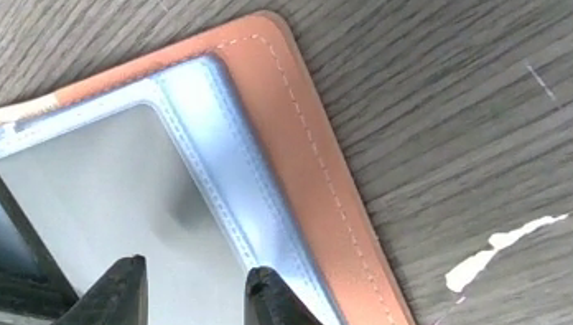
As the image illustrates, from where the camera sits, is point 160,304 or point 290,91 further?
point 160,304

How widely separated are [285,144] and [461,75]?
0.036 m

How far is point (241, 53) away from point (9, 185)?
3.03 inches

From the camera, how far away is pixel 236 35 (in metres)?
0.132

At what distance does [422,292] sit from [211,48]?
0.065 meters

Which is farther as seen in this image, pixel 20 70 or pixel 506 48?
pixel 20 70

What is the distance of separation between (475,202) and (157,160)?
0.064m

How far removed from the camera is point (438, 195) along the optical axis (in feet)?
0.445

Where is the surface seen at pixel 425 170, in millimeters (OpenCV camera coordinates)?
(25, 2, 134)

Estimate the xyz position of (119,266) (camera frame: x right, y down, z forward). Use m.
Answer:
(-0.034, 0.021, 0.141)

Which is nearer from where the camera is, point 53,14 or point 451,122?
point 451,122

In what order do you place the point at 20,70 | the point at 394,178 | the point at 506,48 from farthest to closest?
the point at 20,70 > the point at 394,178 > the point at 506,48

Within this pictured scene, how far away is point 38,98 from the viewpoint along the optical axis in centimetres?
16.7

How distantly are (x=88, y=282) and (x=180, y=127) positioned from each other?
5.8cm

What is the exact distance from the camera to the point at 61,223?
0.171 metres

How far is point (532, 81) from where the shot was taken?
0.118m

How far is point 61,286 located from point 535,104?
0.407 ft

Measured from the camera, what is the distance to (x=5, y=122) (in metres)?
0.171

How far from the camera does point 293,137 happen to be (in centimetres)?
13.9

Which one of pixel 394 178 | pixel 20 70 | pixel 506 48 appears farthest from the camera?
pixel 20 70

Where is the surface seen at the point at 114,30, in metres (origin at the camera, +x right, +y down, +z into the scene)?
(-0.036, -0.028, 0.148)

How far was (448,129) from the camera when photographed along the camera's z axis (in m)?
0.128

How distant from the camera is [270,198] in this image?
0.145 meters
